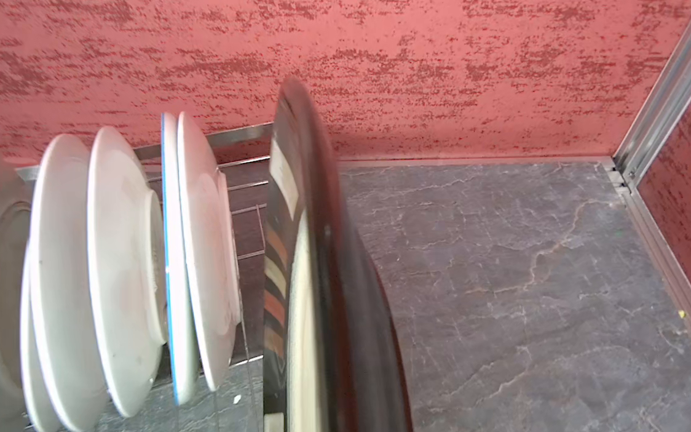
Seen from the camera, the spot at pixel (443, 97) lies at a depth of 51.2cm.
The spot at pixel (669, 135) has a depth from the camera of 50.8cm.
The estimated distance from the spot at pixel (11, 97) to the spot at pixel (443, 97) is 50.8cm.
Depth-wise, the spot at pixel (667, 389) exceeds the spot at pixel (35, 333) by 11.1cm.
